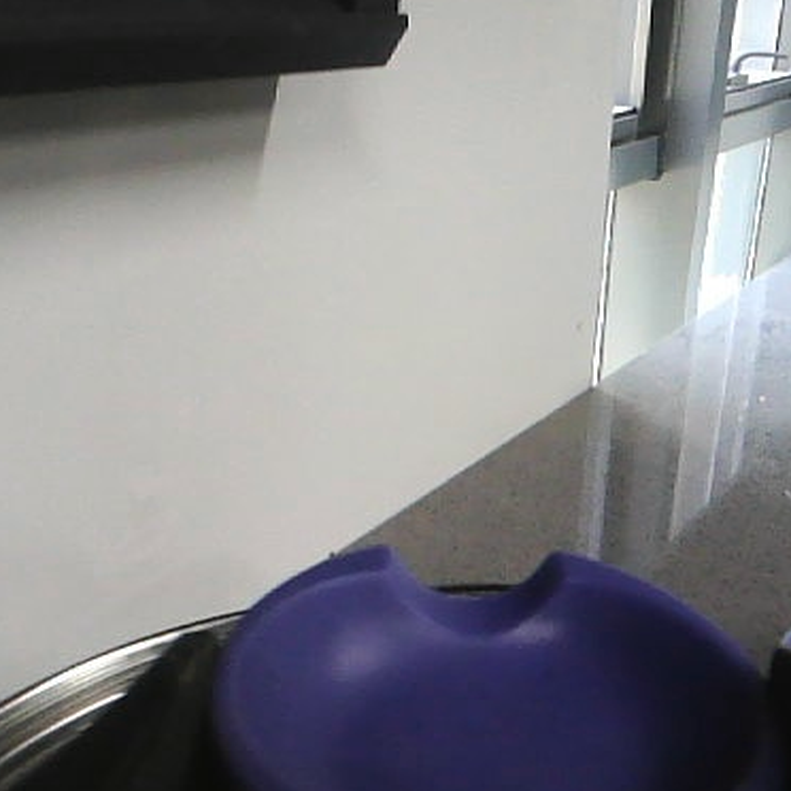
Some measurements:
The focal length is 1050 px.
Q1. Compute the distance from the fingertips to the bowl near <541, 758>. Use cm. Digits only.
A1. 1.5

